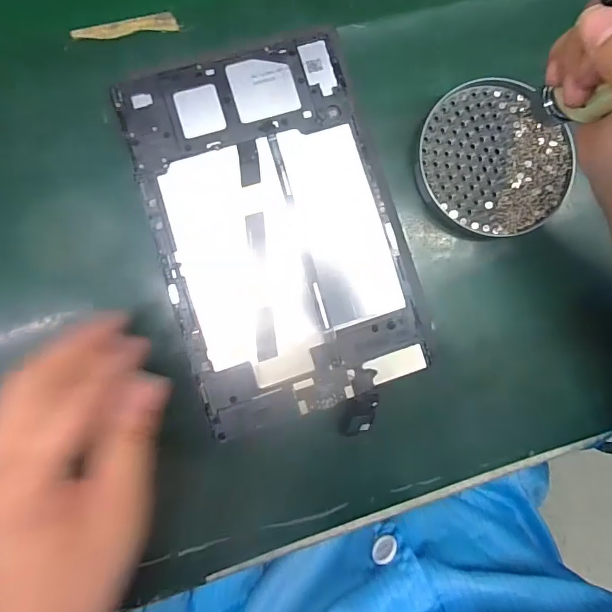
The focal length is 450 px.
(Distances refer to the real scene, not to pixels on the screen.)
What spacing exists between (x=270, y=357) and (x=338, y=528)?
13.1 cm

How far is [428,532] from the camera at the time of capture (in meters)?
0.376

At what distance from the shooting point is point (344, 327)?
29.6 cm

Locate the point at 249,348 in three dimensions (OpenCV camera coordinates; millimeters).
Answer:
(-35, 23, 302)

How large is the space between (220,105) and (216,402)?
0.630ft

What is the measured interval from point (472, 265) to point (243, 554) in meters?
0.255

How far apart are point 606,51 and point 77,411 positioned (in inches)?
11.39

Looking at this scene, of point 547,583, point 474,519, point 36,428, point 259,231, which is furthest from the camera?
point 474,519

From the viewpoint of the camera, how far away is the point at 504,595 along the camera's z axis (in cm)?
32.9

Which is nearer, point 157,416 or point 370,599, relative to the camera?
point 157,416

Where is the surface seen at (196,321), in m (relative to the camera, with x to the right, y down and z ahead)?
(-0.068, 0.005, 0.297)

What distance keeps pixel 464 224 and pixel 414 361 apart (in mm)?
105

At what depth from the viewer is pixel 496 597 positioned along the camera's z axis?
32.9cm

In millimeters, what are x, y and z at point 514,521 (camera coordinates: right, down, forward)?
(197, 195, 442)

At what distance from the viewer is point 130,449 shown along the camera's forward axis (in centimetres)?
25.5

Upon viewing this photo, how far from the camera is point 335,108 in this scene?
0.284 m

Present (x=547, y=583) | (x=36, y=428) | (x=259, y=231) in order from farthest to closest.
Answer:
(x=547, y=583)
(x=259, y=231)
(x=36, y=428)

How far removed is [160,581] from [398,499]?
0.165m

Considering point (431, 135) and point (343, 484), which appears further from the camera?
point (343, 484)

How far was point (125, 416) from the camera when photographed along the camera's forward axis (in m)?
0.255

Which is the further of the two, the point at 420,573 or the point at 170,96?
the point at 420,573

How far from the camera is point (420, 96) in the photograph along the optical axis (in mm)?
312

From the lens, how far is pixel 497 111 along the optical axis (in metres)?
0.302
